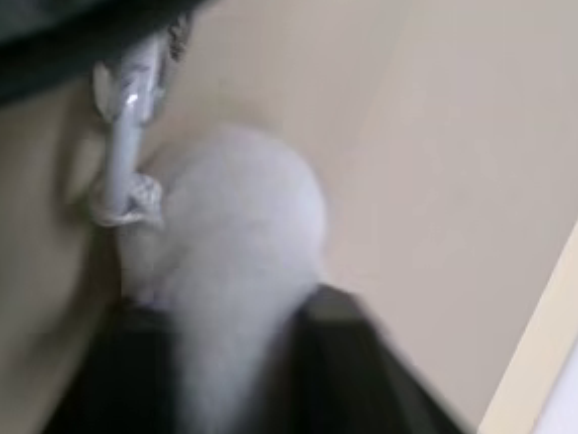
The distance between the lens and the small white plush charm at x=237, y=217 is 9.2 centimetres.
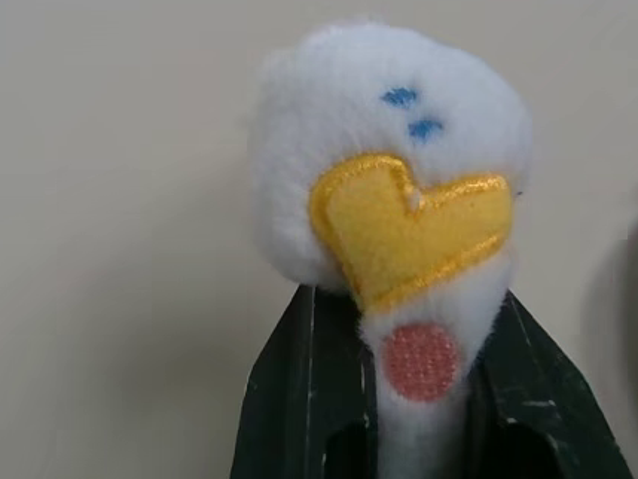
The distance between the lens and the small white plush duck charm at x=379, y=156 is 6.9 centimetres.
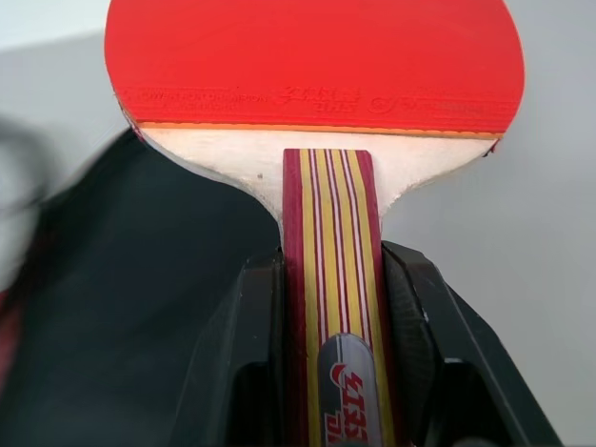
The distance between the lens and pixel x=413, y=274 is 7.4 centimetres.
